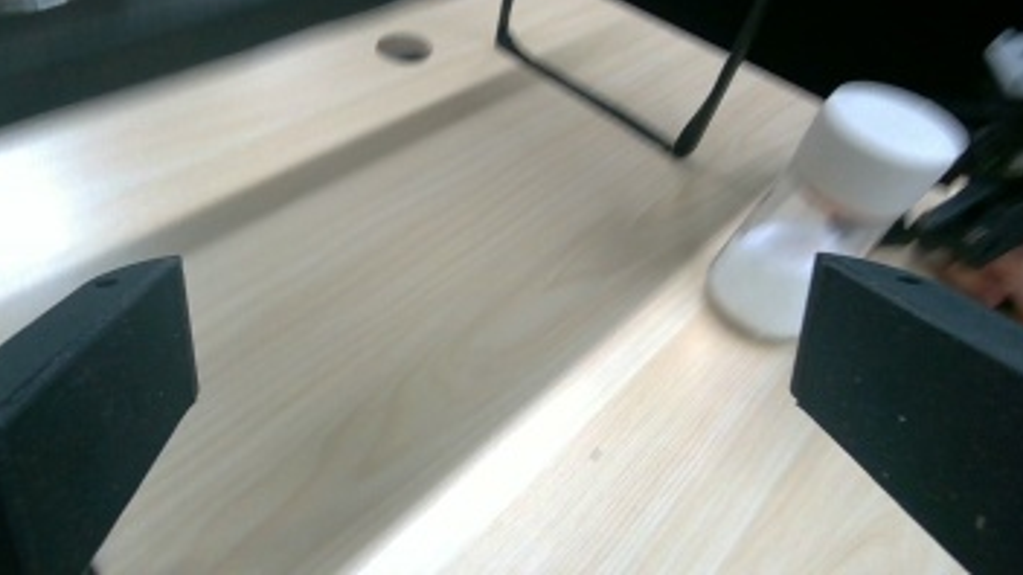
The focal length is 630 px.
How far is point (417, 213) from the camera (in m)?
0.423
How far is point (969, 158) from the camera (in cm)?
43.2
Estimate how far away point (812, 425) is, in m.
0.340
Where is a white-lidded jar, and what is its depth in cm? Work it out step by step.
Position in the image: (841, 213)
Endpoints: (728, 321), (917, 97)
Apparent size = √((917 - 728)² + (321 - 97)²) = 293 px
Real size ≈ 15.5 cm
Depth = focal length · real size / apparent size = 630 · 15.5 / 293 = 33.3 cm
